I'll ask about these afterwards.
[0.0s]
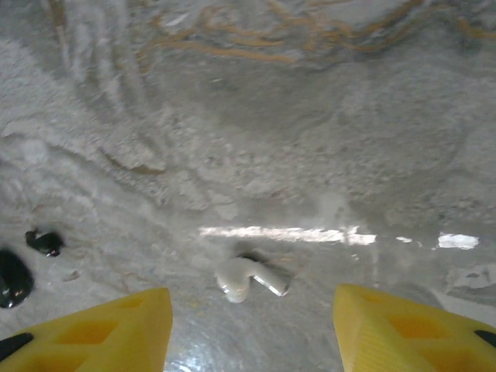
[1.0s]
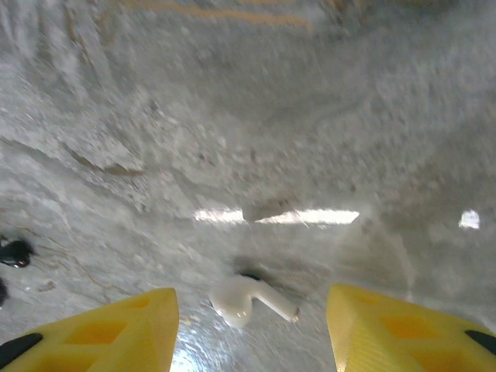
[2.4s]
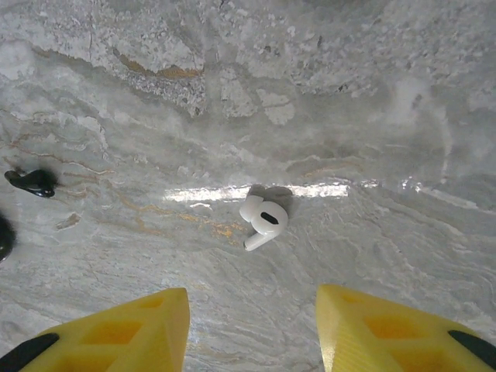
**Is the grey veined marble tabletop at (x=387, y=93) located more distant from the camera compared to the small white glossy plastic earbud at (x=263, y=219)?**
No.

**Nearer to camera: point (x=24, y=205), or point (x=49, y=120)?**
point (x=49, y=120)

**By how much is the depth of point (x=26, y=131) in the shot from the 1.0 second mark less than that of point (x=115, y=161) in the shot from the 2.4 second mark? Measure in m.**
0.024

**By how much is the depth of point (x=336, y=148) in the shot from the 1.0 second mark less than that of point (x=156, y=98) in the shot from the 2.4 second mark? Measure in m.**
0.048

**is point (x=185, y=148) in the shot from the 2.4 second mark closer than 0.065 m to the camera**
No.

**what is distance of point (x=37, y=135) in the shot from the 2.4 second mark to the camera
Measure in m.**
0.157

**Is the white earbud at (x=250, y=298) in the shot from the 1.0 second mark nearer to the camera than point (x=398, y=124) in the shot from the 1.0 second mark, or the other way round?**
point (x=398, y=124) in the shot from the 1.0 second mark

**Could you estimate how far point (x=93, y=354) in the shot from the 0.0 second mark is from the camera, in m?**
0.057

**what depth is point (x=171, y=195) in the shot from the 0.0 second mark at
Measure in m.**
0.147

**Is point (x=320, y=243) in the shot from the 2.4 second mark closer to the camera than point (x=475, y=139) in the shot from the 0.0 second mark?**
No.

